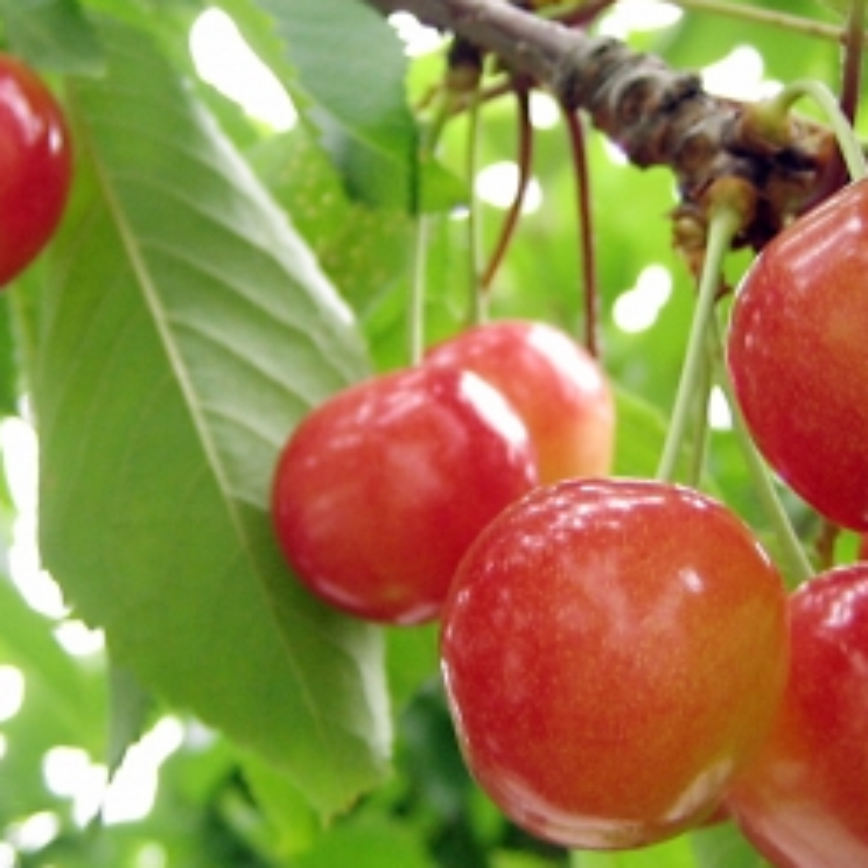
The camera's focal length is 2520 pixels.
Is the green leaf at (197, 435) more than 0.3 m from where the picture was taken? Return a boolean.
False

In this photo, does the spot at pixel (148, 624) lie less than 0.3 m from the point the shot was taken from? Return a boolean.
True

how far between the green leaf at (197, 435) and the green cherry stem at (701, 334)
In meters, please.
0.055

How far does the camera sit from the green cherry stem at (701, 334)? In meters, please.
0.163

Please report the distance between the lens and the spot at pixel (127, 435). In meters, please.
0.203

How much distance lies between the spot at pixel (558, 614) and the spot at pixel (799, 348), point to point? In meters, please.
0.021

